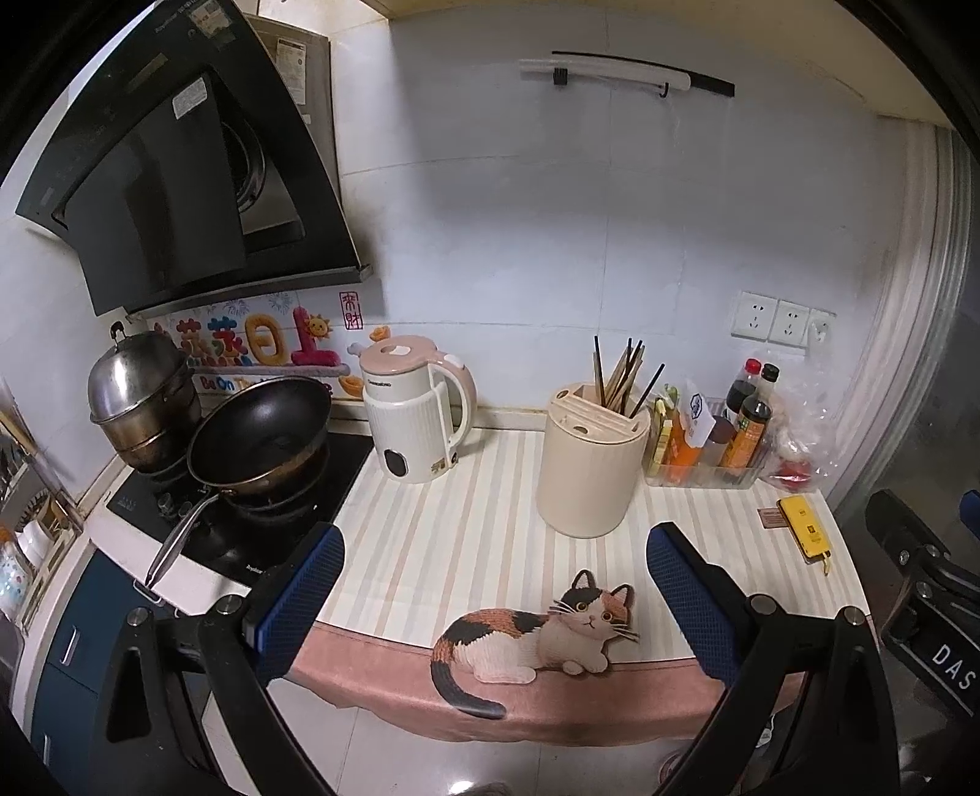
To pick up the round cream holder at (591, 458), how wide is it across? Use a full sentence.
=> The physical width of the round cream holder at (591, 458) comes out to 14.3 cm.
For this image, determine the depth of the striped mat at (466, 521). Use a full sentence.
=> The distance from the camera to the striped mat at (466, 521) is 59.6 cm.
